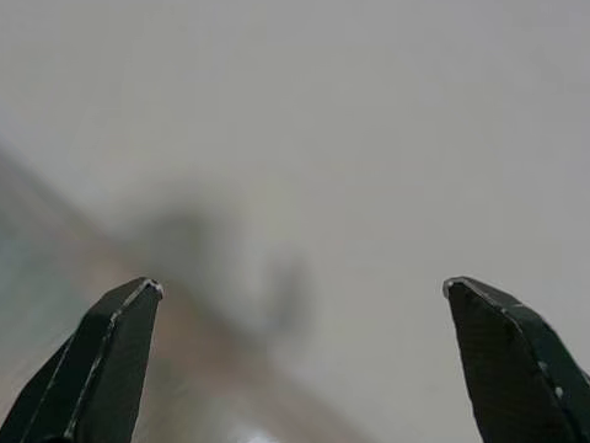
[request] the camera and the point at [123, 417] less than 3.5 cm apart? (yes/no)
[reply] no
[request] Give the depth of the point at [90, 319] relative to the camera. I need it in cm. Roughly is fine. Just the number.
[reply] 8
[request] Please compare the point at [57, 364] and the point at [479, 378] and say which is nearer to the camera.
[reply] point at [57, 364]
[request] What depth would a depth sensor at the camera report for the point at [553, 347] in cm? Roughly is fine. Just the number.
[reply] 8
[request] Guess how far the point at [62, 351] is from the lens. I need it in cm. Roughly is fine. Just the number.
[reply] 8
[request] what is distance of the point at [60, 383] to the camera
I need it in cm. Roughly is fine. Just the number.
[reply] 7
